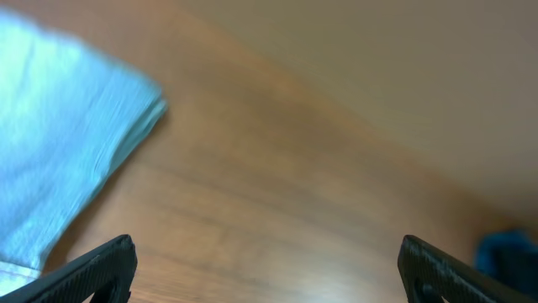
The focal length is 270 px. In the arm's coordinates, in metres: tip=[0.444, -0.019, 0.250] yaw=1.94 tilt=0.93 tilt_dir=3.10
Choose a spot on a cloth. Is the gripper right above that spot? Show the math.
Cloth: at (82, 106)
Where the gripper would land: (158, 252)
Gap right in the image ≈ -0.103 m
Gap up in the image ≈ 0.144 m
Image right, in the arm's axes = (cos(yaw), sin(yaw)) = (cos(1.94), sin(1.94)) = (-0.361, 0.933)
Image up, in the arm's axes = (-sin(yaw), cos(yaw)) = (-0.933, -0.361)
Move = gap right × image right + gap up × image up = -0.103 × (-0.361, 0.933) + 0.144 × (-0.933, -0.361) = (-0.097, -0.148) m
New position = tip + move = (0.444, -0.019) + (-0.097, -0.148) = (0.347, -0.167) m
Length of the move = √((-0.097)² + (-0.148)²) = 0.177 m
Lined up (within 0.02 m)? 0.177 ≥ 0.02, so no
